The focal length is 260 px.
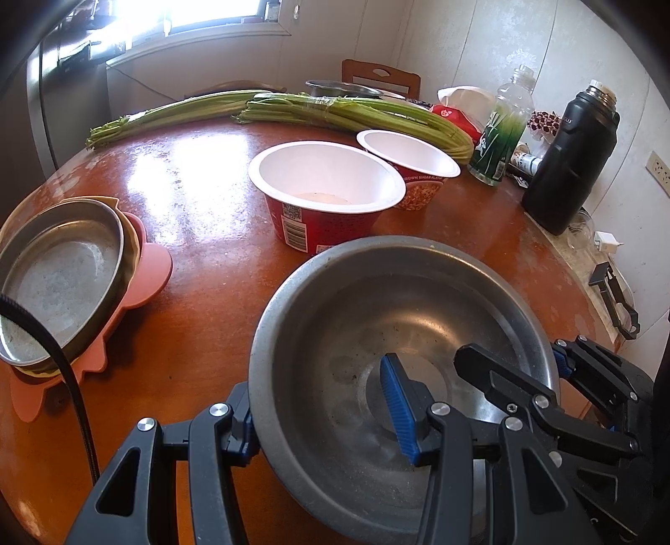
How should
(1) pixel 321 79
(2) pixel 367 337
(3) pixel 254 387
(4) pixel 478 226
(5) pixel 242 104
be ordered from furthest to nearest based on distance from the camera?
(1) pixel 321 79 → (5) pixel 242 104 → (4) pixel 478 226 → (2) pixel 367 337 → (3) pixel 254 387

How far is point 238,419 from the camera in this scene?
0.240ft

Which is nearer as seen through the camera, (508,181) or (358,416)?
(358,416)

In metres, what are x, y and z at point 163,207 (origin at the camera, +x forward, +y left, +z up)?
(0.196, 0.161, 0.081)

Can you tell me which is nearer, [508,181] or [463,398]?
[463,398]

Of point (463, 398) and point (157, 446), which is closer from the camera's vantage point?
point (157, 446)

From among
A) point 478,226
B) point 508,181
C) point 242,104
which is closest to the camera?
point 478,226

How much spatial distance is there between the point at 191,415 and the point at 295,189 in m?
0.19

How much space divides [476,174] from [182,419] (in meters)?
0.48

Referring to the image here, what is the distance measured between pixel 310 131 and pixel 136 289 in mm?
351

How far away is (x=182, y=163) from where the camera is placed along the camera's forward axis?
0.25m

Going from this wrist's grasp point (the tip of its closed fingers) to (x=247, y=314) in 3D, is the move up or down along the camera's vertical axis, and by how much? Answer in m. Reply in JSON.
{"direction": "up", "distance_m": 0.022}

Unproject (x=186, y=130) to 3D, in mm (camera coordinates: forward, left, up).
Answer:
(328, 255, 284)

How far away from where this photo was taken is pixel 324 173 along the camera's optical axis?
0.677 ft

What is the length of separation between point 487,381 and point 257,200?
220 millimetres

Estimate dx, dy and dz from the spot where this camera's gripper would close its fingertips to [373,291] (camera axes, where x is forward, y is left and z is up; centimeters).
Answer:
(0.9, -2.3, 3.6)

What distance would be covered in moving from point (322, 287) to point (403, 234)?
5.00 inches

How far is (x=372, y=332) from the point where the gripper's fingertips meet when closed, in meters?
0.03

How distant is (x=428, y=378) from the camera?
13.8 cm

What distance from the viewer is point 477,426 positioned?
69 mm

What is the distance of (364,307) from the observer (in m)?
0.14

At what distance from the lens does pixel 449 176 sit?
0.639 feet

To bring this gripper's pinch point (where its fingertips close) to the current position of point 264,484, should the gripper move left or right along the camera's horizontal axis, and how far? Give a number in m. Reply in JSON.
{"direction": "left", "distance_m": 0.032}

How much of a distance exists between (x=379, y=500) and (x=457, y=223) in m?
0.26

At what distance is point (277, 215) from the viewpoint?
6.25 inches

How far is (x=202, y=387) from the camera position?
0.12m

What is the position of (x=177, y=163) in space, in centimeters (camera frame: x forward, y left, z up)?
(25.0, 19.6, 16.3)
